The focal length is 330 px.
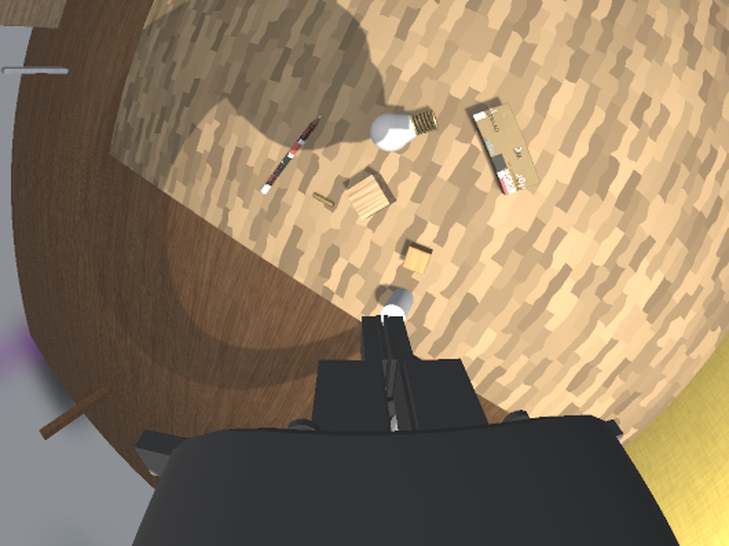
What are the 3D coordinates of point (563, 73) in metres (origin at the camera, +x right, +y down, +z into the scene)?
(0.236, -0.233, 0.286)

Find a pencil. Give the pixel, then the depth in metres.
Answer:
(290,156), 0.413 metres

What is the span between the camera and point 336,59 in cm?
36.3

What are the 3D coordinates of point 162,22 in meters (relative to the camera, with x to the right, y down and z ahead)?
(-0.372, -0.485, 0.411)

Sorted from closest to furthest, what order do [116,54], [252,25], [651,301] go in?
[651,301]
[252,25]
[116,54]

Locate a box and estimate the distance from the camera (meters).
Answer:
(506, 149), 0.306 meters

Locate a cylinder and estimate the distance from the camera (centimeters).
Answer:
(398, 304), 38.0 centimeters

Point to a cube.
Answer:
(417,257)

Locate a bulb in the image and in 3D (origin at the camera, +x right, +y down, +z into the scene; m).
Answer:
(400, 129), at (0.041, -0.155, 0.333)

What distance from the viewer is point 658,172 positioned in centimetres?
27.7

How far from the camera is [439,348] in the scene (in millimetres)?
438

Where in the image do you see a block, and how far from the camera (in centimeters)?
(370, 195), 36.7 centimeters

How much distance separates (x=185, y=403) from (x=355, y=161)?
2100mm

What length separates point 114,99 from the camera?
4.244 ft

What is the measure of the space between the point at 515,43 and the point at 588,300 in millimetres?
327

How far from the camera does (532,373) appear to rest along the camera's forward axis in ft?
1.33

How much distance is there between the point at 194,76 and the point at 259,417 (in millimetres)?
1631

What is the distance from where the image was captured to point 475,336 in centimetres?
41.7

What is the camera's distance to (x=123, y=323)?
181.9 cm

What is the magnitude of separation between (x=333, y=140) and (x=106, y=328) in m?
2.55

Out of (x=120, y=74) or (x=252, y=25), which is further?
(x=120, y=74)

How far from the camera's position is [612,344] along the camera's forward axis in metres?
0.35

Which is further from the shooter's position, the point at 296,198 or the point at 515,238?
the point at 296,198
